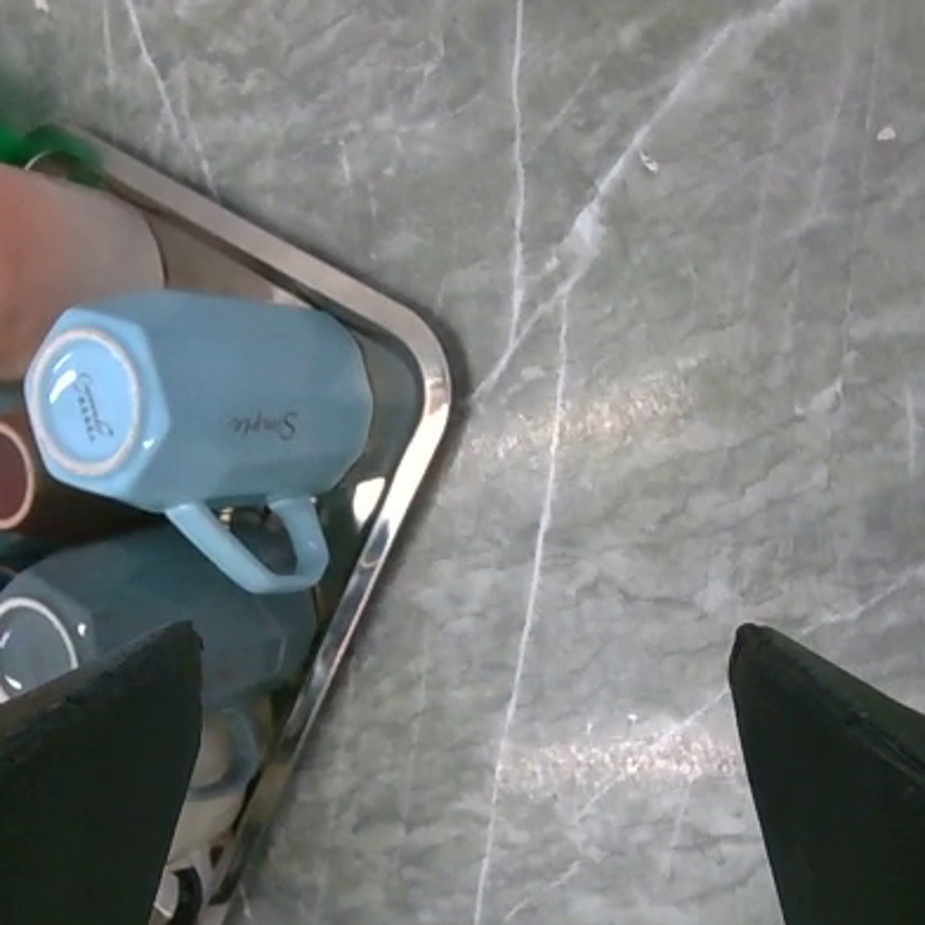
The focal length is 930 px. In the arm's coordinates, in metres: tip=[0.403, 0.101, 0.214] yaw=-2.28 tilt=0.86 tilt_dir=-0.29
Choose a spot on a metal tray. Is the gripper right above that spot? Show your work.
Metal tray: pixel (215, 248)
Spot straight below the gripper: (731, 529)
Offset right in the picture ≈ -0.221 m
Offset up in the picture ≈ 0.113 m
Picture right, in the arm's axes = (cos(yaw), sin(yaw)) = (cos(-2.28), sin(-2.28)) = (-0.651, -0.759)
Picture up, in the arm's axes = (-sin(yaw), cos(yaw)) = (0.759, -0.651)
Move = offset right × picture right + offset up × picture up = -0.221 × (-0.651, -0.759) + 0.113 × (0.759, -0.651) = (0.230, 0.094) m
Target = tip + move = (0.403, 0.101) + (0.230, 0.094) = (0.633, 0.195) m
Distance to move = √(0.230² + 0.094²) = 0.248 m
Lined up (within 0.02 m)? 0.248 ≥ 0.02, so no
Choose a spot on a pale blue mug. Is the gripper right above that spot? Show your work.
Pale blue mug: pixel (180, 407)
Spot straight below the gripper: (731, 529)
Offset right in the picture ≈ -0.149 m
Offset up in the picture ≈ 0.042 m
Picture right, in the arm's axes = (cos(yaw), sin(yaw)) = (cos(-2.28), sin(-2.28)) = (-0.651, -0.759)
Picture up, in the arm's axes = (-sin(yaw), cos(yaw)) = (0.759, -0.651)
Move = offset right × picture right + offset up × picture up = -0.149 × (-0.651, -0.759) + 0.042 × (0.759, -0.651) = (0.129, 0.086) m
Target = tip + move = (0.403, 0.101) + (0.129, 0.086) = (0.532, 0.187) m
Distance to move = √(0.129² + 0.086²) = 0.155 m
Lined up (within 0.02 m)? 0.155 ≥ 0.02, so no
